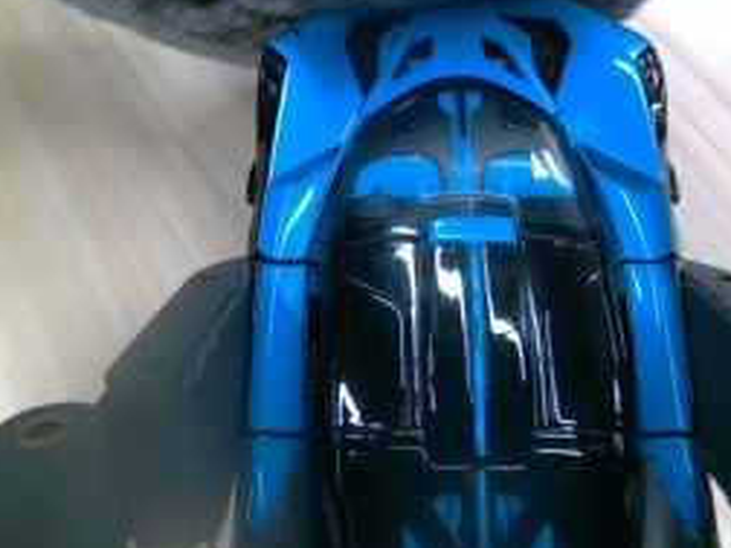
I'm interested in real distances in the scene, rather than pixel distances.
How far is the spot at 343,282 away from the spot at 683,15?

About 18.2 cm.

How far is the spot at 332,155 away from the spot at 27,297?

About 11.9 cm.

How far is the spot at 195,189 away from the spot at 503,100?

About 11.4 cm.

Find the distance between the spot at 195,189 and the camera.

Roughly 18.0 cm from the viewpoint.

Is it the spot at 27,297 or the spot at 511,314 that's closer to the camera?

I'd say the spot at 511,314.

